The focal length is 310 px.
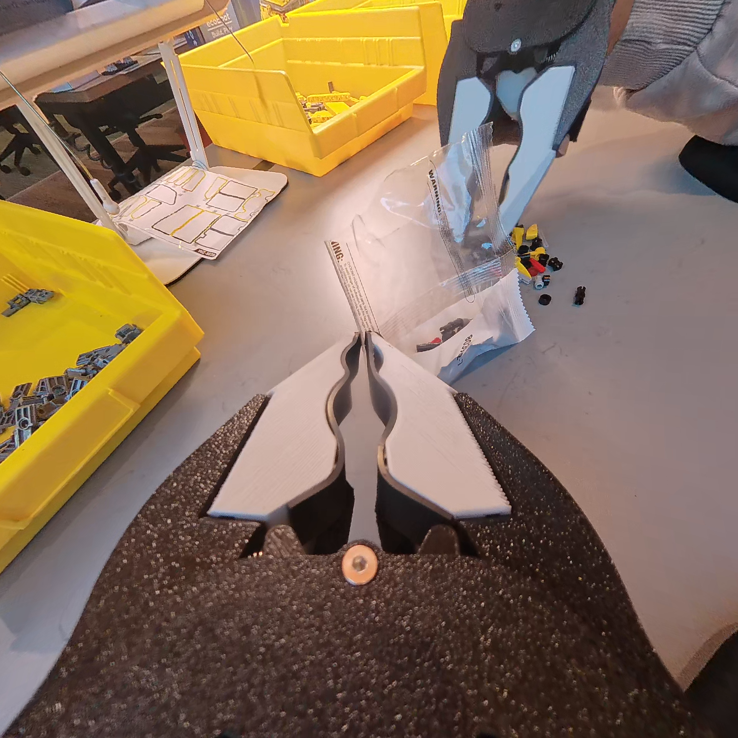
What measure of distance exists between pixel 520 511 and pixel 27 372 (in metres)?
0.382

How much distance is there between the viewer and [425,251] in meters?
0.141

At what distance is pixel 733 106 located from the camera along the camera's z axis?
8.75 inches

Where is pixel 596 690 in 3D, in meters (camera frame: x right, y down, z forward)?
(0.029, 0.041, 0.040)

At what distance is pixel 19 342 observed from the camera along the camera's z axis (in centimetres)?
28.9

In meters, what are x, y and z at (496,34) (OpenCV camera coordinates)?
(0.076, -0.200, 0.185)

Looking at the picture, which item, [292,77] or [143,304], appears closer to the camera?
[143,304]

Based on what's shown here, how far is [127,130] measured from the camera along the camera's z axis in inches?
72.57

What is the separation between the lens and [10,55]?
0.193 m

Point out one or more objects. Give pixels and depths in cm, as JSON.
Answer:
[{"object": "grey ribbed sleeve", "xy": [655, 40], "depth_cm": 20.8}]

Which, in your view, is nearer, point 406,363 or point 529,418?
point 406,363

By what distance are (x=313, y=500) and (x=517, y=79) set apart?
0.275 meters

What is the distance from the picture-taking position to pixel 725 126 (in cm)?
23.7

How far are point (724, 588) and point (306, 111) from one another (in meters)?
0.682

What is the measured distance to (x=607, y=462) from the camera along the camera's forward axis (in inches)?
6.34

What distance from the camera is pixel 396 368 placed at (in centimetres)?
10.9

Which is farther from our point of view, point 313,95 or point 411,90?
point 313,95

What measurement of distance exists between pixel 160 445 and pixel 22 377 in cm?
16.8
